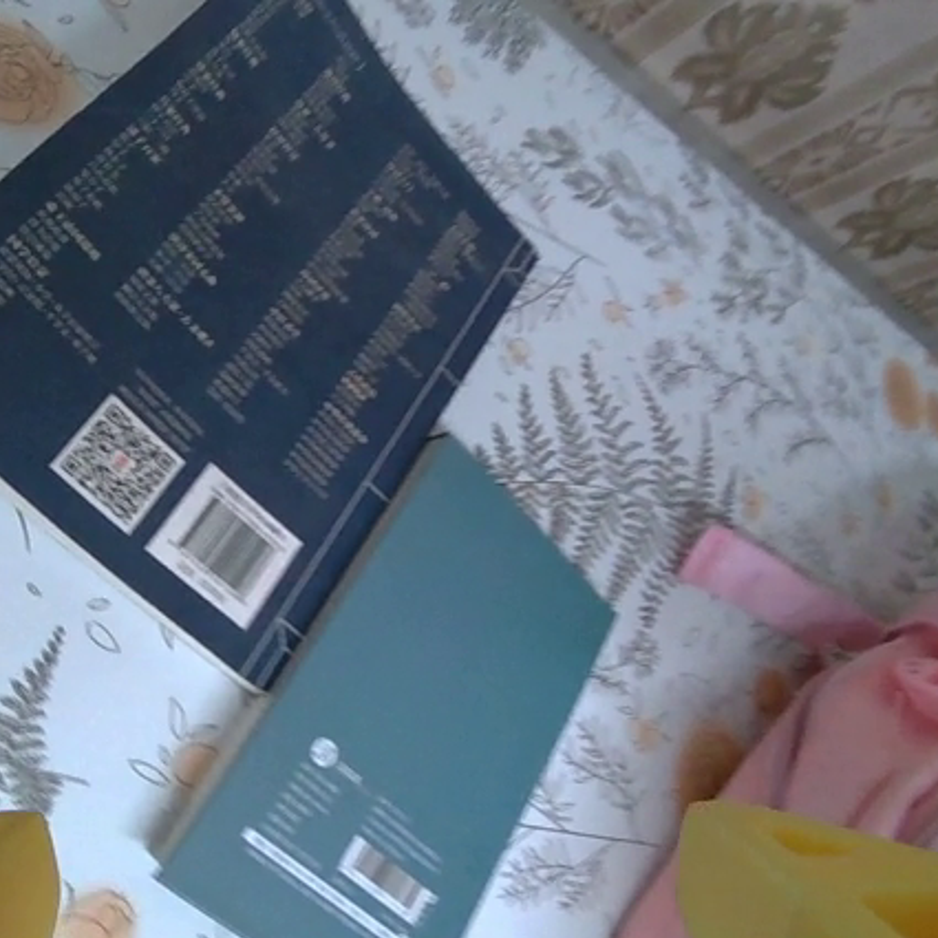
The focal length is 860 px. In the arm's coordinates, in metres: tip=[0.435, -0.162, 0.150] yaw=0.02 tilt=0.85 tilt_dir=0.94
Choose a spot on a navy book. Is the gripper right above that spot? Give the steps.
Navy book: pixel (182, 332)
Spot straight below the gripper: (46, 768)
Gap right in the image ~ 0.024 m
Gap up in the image ~ 0.109 m
Image right, in the arm's axes = (cos(yaw), sin(yaw)) = (cos(0.02), sin(0.02)) = (1.000, 0.020)
Image up, in the arm's axes = (-sin(yaw), cos(yaw)) = (-0.020, 1.000)
Move = gap right * image right + gap up * image up = 0.024 * (1.000, 0.020) + 0.109 * (-0.020, 1.000) = (0.022, 0.109) m
Goal = tip + move = (0.435, -0.162) + (0.022, 0.109) = (0.457, -0.053) m
Length of the move = sqrt(0.022**2 + 0.109**2) = 0.111 m
Lined up (within 0.02 m)? 0.111 >= 0.02, so no
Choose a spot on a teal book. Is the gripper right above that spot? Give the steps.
Teal book: pixel (400, 775)
Spot straight below the gripper: (46, 768)
Gap right in the image ~ 0.092 m
Gap up in the image ~ -0.007 m
Image right, in the arm's axes = (cos(yaw), sin(yaw)) = (cos(0.02), sin(0.02)) = (1.000, 0.020)
Image up, in the arm's axes = (-sin(yaw), cos(yaw)) = (-0.020, 1.000)
Move = gap right * image right + gap up * image up = 0.092 * (1.000, 0.020) + (-0.007) * (-0.020, 1.000) = (0.092, -0.005) m
Goal = tip + move = (0.435, -0.162) + (0.092, -0.005) = (0.527, -0.167) m
Length of the move = sqrt(0.092**2 + (-0.005)**2) = 0.092 m
Lined up (within 0.02 m)? 0.092 >= 0.02, so no
